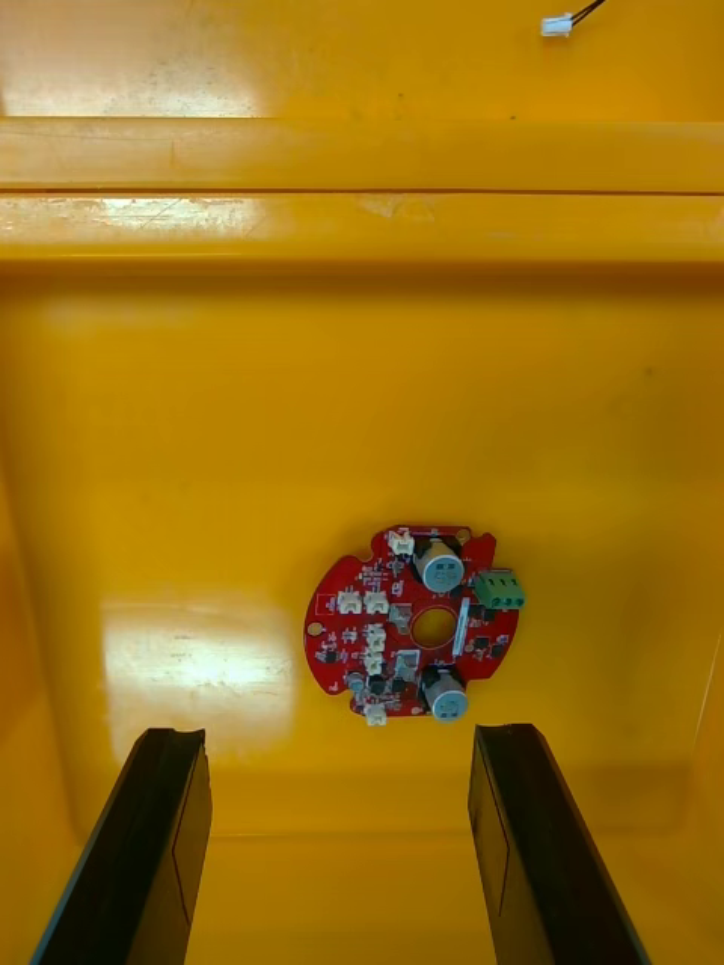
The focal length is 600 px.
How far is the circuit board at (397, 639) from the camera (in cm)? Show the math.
Physical span ≈ 8.6 cm
Endpoints: (352, 698), (476, 537)
Span in the image = sqrt((476 - 352)^2 + (698 - 537)^2) = 203 px
Distance = focal length * physical span / span in the image = 600 * 8.6 / 203 = 25.4 cm
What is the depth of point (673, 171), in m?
0.140
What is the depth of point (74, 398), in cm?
22.0
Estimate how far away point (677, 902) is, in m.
0.279
